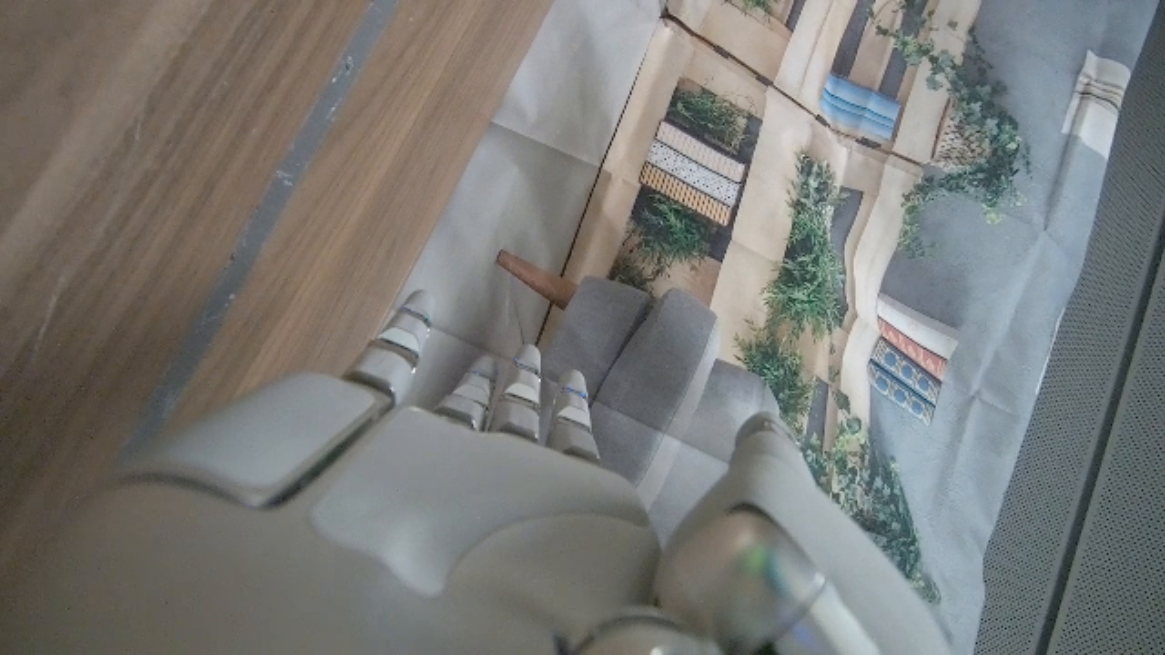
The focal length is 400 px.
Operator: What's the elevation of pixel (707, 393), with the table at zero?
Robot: It's 354 millimeters up.
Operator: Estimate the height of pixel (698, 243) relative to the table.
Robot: It's 276 millimeters up.
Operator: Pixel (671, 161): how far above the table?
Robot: It's 206 millimeters up.
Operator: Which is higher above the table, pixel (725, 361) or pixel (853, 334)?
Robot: Pixel (853, 334) is higher.
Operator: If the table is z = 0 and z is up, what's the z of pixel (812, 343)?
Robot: Its height is 458 millimeters.
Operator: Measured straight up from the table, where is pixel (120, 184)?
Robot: Its height is 0 millimeters.
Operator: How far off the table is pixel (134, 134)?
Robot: It's 0 millimeters up.
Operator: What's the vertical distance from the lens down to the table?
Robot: The camera is at 138 millimeters.
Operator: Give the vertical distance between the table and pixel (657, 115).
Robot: Its height is 169 millimeters.
